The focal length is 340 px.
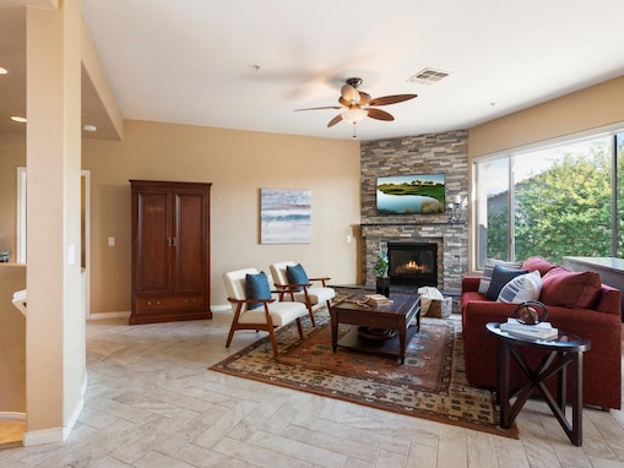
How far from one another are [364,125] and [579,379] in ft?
14.3

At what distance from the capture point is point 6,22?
2.01 metres

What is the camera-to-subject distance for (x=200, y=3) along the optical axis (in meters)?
2.49

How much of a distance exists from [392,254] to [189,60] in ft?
14.8

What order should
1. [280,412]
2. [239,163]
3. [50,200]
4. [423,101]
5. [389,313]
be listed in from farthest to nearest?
[239,163]
[423,101]
[389,313]
[280,412]
[50,200]

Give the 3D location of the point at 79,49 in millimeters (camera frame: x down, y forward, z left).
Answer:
(-1255, 2218, 1588)

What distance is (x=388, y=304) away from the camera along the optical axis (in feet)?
11.9

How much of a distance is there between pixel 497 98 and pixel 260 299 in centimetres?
396

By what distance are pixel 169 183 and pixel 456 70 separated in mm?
3717

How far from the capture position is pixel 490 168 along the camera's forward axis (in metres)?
5.77

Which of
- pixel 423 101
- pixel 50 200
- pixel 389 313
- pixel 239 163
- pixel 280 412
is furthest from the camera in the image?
pixel 239 163

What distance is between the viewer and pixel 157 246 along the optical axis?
4527 millimetres

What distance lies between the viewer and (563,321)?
2552mm

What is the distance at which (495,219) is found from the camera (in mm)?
5707

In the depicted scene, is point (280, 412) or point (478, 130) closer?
point (280, 412)

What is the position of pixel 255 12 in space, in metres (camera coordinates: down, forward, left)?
(-1.70, 2.64, 0.44)

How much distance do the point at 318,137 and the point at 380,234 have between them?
6.77 ft

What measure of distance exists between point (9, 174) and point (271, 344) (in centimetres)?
422

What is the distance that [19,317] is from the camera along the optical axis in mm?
2543

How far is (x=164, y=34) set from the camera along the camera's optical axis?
9.38ft

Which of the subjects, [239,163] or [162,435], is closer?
[162,435]

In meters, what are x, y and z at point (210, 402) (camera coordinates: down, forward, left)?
(1.26, 2.46, 0.76)

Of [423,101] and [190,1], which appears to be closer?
[190,1]
